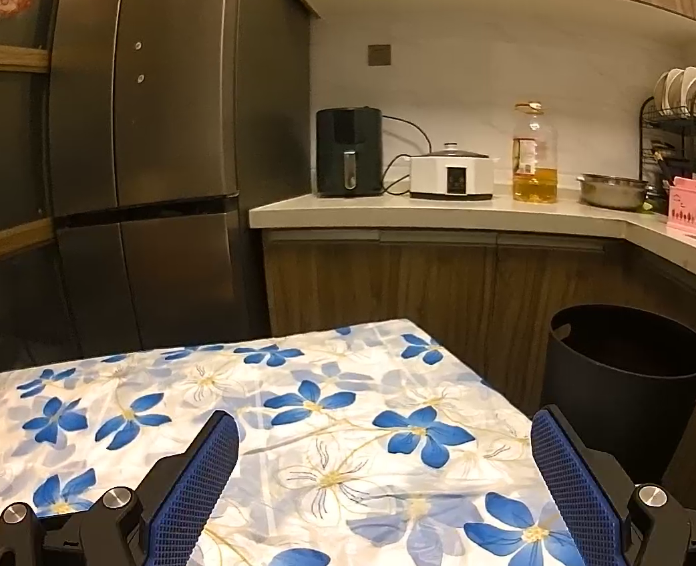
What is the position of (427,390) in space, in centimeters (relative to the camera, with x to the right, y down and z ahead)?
(9.4, 12.9, 47.2)

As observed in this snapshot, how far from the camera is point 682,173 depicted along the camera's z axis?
3.288 feet

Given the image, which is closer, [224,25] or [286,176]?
[224,25]

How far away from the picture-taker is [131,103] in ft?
2.934

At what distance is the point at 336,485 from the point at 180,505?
10.37 inches

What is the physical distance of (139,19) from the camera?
821 millimetres

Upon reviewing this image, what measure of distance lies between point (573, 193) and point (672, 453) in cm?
121.8

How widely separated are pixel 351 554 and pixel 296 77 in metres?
1.409

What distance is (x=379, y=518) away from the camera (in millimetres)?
274

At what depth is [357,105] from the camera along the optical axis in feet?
4.719

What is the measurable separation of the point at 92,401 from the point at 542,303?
0.988 metres

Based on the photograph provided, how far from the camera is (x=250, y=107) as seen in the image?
0.996 metres

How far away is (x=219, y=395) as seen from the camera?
1.462ft

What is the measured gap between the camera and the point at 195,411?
414 mm

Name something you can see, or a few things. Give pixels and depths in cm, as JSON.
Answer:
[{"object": "oil bottle", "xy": [534, 156], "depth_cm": 115.0}, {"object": "air fryer", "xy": [348, 152], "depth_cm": 122.7}, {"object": "black round trash bin", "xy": [623, 390], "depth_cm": 32.5}, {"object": "blue-flower cloth", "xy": [322, 464], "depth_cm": 33.5}, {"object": "fridge", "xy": [150, 149], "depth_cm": 91.9}]

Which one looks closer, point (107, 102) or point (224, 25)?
point (224, 25)

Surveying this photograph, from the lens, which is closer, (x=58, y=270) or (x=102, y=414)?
(x=102, y=414)

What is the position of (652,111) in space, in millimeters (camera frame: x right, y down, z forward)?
(1139, -685, 1130)
